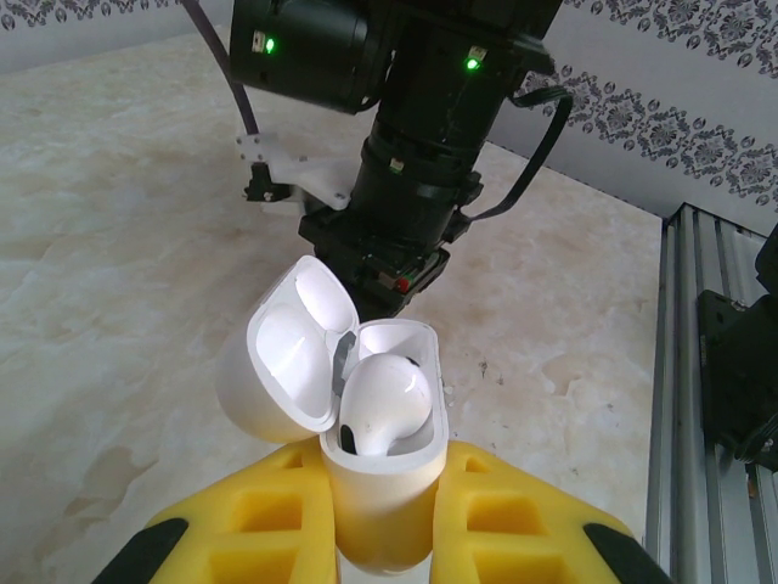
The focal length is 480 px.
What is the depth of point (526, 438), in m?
0.322
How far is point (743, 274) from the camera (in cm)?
55.0
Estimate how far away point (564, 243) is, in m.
0.509
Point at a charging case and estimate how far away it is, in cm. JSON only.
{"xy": [382, 470], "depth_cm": 7.2}
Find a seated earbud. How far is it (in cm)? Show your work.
Position in the image: (389, 392)
Edge pixels: (377, 456), (394, 356)
Size in the image = sqrt((394 - 377)**2 + (456 - 356)**2) = 101 px
Physical size ~ 1.6 cm
Depth = focal length * physical size / size in the image = 480 * 1.6 / 101 = 7.6 cm
